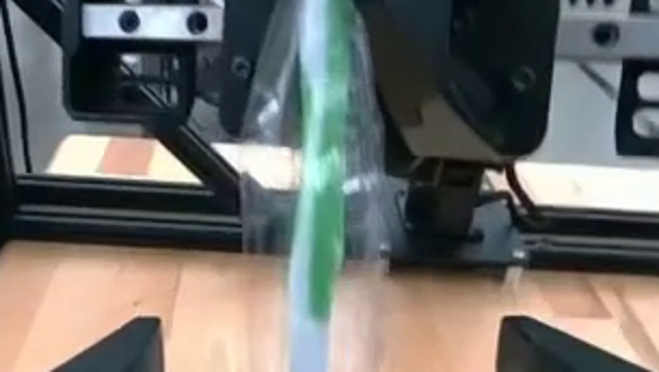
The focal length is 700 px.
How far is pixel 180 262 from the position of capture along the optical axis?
53.2cm

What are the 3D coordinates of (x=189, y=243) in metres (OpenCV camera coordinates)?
(-0.112, 0.045, 0.546)

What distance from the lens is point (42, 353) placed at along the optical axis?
432 millimetres

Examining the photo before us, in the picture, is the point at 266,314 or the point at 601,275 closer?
the point at 266,314

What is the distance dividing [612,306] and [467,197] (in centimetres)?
13.7

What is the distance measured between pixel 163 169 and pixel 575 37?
1.696 feet

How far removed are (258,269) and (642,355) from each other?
282mm

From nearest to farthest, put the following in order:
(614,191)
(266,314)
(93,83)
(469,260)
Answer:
(93,83) < (266,314) < (469,260) < (614,191)

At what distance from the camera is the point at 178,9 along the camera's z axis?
19.3cm

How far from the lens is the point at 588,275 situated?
1.912ft

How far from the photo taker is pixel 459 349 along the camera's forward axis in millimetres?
485

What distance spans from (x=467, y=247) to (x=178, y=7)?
0.410 meters

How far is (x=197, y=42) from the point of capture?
19.8 cm

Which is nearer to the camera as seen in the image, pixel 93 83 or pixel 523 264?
pixel 93 83

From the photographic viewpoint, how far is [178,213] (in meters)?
0.567

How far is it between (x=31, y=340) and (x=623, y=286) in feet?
1.474

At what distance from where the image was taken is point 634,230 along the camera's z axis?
627mm

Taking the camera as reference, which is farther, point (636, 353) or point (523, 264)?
point (523, 264)

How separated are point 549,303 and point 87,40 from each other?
1.442 feet

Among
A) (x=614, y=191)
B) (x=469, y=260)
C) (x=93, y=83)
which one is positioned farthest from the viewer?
(x=614, y=191)

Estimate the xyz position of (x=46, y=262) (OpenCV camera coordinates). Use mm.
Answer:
(-215, 58, 514)

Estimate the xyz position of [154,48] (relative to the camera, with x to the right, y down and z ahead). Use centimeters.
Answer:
(-5.0, -3.9, 19.9)

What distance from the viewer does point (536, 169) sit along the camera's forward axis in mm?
725
